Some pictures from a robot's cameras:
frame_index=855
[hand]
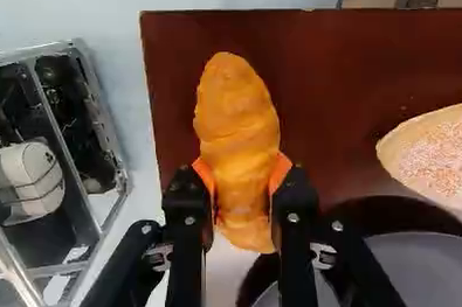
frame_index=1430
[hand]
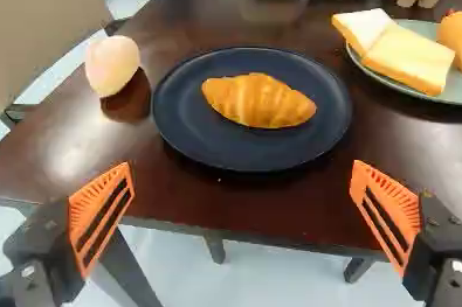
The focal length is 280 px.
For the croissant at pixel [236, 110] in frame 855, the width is 43 mm.
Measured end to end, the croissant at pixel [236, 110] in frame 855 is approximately 114 mm.
